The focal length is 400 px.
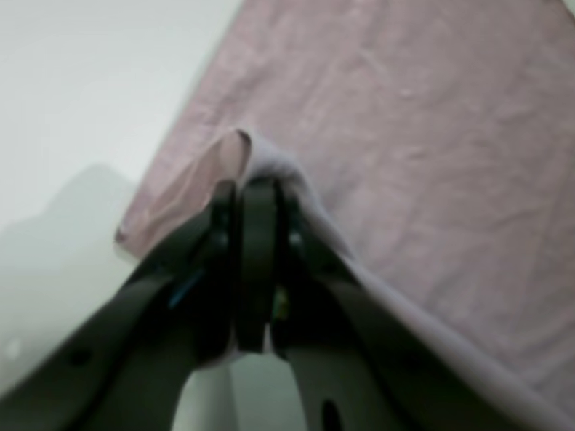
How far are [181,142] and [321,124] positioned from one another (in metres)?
0.072

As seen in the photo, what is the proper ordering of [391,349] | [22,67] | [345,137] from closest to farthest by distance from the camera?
[391,349] < [22,67] < [345,137]

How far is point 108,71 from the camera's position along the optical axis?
0.518 ft

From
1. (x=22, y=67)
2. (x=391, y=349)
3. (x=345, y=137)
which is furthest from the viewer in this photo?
(x=345, y=137)

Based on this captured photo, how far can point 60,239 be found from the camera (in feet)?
0.481

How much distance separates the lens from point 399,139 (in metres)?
0.229

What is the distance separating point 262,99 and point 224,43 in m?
0.031

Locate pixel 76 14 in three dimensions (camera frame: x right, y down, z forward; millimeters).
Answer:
(-85, -81, 154)

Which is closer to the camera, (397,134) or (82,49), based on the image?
(82,49)

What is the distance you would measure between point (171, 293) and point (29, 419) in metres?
0.033

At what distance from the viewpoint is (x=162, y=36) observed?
0.170 metres

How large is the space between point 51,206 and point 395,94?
0.606 ft

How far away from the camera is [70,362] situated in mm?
58

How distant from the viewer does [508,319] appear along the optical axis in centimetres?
25.4

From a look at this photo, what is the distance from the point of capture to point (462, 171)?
25.0 cm

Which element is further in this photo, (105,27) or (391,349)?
(105,27)

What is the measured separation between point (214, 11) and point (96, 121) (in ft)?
0.250

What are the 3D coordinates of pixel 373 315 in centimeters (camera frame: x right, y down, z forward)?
(1.5, 1.8, 7.3)

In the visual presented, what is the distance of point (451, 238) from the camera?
24.0 centimetres

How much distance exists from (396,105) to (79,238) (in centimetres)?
17.9

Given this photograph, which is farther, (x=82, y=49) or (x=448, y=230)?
(x=448, y=230)

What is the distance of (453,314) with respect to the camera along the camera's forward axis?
0.234 meters

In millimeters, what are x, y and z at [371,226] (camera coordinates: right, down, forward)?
(43, 6, 211)
